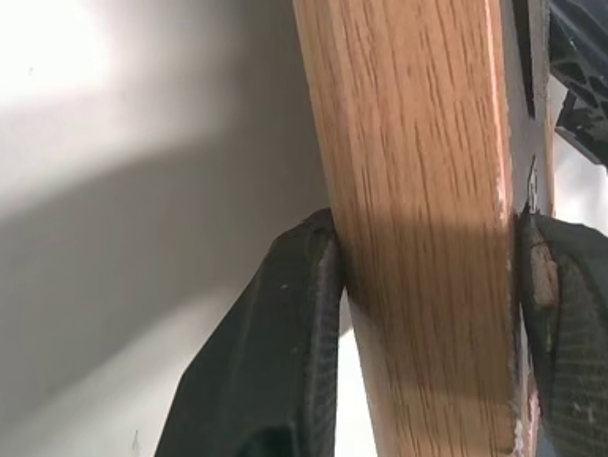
**Question:** is the camera less than 11 cm away from the spot at (x=368, y=35)
True or false?
**Answer:** True

**Question:** Looking at this photo, what's the depth of the spot at (x=359, y=173)? (Unit: centimeters) No need to be exact.
**Answer:** 8 cm

**Question:** Can you estimate how far the spot at (x=176, y=135) is from the spot at (x=368, y=35)? (Unit: centimeters) No need to be exact.
**Answer:** 4 cm

**Question:** From where this photo was taken, how far away is the spot at (x=537, y=49)? (Unit: centimeters) No need to be exact.
**Answer:** 10 cm

